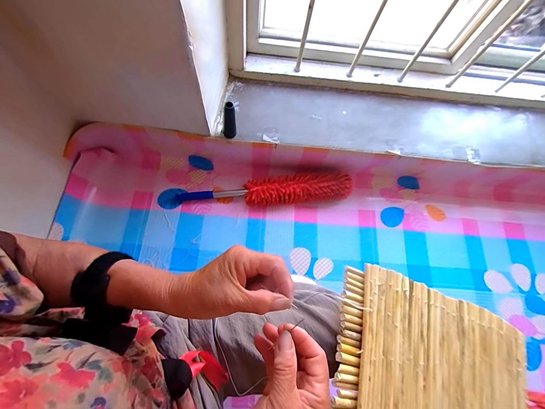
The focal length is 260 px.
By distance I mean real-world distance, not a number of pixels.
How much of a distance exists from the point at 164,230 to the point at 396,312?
669 millimetres

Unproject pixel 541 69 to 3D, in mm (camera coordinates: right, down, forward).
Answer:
(792, -396, 755)

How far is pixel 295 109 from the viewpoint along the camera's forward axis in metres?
0.78

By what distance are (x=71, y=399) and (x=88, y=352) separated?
0.04m

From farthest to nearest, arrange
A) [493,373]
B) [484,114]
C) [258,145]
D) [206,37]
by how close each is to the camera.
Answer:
[484,114] > [258,145] > [206,37] > [493,373]

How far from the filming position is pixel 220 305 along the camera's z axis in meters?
0.23

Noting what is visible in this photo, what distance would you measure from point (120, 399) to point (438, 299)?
1.486 feet

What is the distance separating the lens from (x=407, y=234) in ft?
2.74

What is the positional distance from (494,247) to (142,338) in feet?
3.37

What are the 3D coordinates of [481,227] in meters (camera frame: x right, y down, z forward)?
(0.699, 0.078, 0.858)

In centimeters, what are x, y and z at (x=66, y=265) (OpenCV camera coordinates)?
(-21.2, 6.3, 26.4)

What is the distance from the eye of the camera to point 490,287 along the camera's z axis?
0.79 m

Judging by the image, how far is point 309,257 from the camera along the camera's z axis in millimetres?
797

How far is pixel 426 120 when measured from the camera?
811 mm

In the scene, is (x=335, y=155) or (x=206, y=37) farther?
(x=335, y=155)

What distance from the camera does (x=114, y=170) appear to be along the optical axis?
834 mm

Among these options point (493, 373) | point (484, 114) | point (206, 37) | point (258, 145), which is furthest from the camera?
point (484, 114)

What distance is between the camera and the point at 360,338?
34.1 cm

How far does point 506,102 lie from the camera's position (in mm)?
834

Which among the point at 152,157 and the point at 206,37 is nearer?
the point at 206,37

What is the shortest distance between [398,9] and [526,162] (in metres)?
0.60

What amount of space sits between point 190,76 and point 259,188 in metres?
0.36
